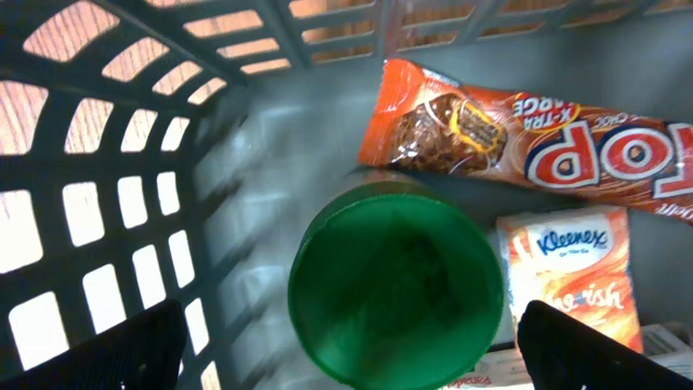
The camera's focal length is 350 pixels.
Question: Would the gripper still be short of the red snack bar after advancing 60 millimeters in the direction it points? Write 1 for yes and 0 for no.
Answer: 1

Question: Camera view: the red snack bar left or right of the gripper? Tell me briefly.
Answer: Easy: right.

Question: Estimate how much forward motion is left before the fingertips draw level with the orange box at (564,247). Use mm. Tell me briefly.
Answer: 59 millimeters forward.

Question: Estimate how far the orange box at (564,247) sits to the left or right of the gripper tips. Use mm. Tell me briefly.
Answer: It's 97 millimeters to the right.

Question: Find how much the red snack bar is above or below the end effector axis, per the wrist camera. Use mm. Tell me briefly.
Answer: Move 23 millimeters up.

